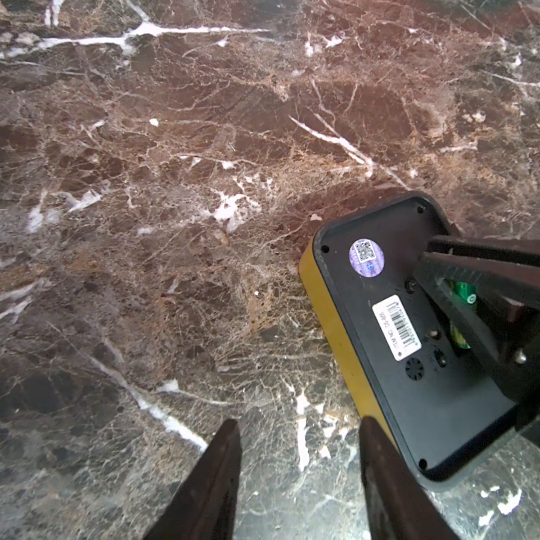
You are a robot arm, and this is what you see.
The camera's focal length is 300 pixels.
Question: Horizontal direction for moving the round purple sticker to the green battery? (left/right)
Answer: Right

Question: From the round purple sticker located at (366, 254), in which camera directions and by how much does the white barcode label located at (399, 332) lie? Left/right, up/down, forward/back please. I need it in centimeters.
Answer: 1.7 cm to the right; 4.3 cm down; 1.1 cm back

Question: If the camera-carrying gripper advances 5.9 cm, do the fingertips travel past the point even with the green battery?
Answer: No

